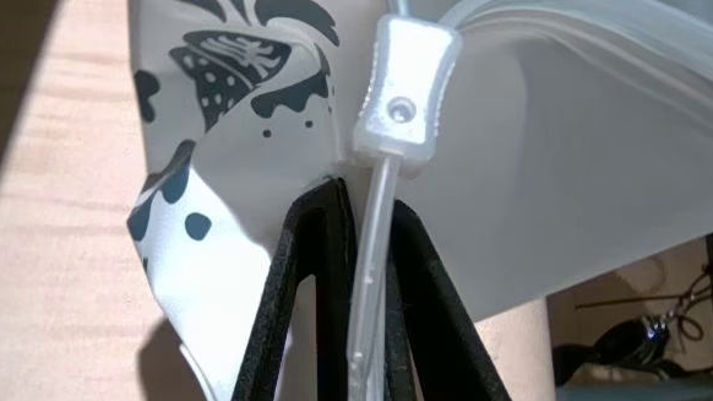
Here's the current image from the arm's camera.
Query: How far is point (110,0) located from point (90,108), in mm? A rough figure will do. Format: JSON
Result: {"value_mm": 59}
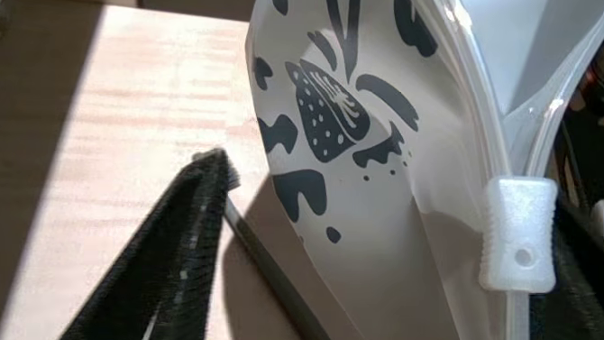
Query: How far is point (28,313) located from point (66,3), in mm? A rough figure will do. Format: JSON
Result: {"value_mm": 198}
